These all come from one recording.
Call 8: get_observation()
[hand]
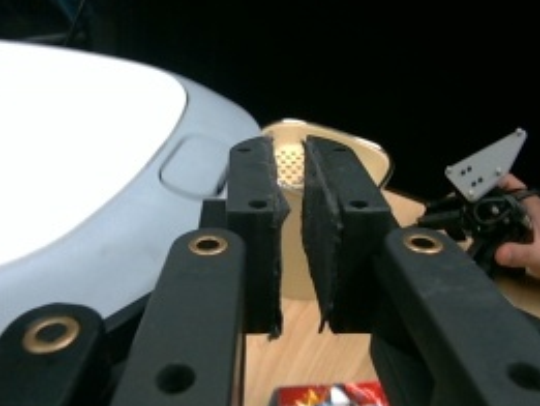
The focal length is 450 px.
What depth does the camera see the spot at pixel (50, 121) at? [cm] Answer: 16.1
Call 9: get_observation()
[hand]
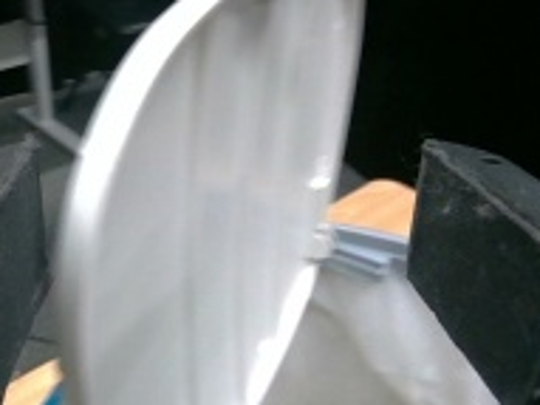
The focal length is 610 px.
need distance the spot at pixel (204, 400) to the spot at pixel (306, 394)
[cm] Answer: 13.2
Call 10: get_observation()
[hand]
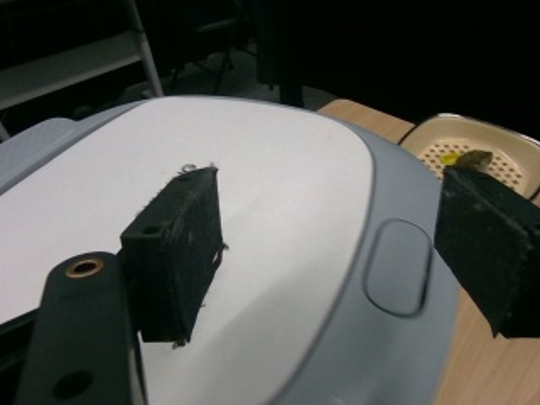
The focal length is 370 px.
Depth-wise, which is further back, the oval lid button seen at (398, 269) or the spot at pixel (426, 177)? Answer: spot at pixel (426, 177)
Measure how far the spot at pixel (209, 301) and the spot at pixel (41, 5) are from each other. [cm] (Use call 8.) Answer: 241.1
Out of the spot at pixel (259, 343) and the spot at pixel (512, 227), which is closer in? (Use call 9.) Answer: spot at pixel (512, 227)
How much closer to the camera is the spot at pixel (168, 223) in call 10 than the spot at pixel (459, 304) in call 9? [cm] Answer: 2.1
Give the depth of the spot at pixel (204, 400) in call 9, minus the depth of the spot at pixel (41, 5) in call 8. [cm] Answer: -183.6
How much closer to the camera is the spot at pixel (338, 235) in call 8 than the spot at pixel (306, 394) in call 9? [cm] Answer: 21.6
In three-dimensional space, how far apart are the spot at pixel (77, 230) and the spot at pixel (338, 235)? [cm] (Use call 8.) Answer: 7.1
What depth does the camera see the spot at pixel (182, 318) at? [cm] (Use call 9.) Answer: 14.7
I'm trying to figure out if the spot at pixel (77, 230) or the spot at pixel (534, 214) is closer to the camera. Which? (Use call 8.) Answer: spot at pixel (77, 230)
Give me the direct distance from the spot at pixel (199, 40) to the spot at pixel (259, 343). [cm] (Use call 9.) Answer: 13.7
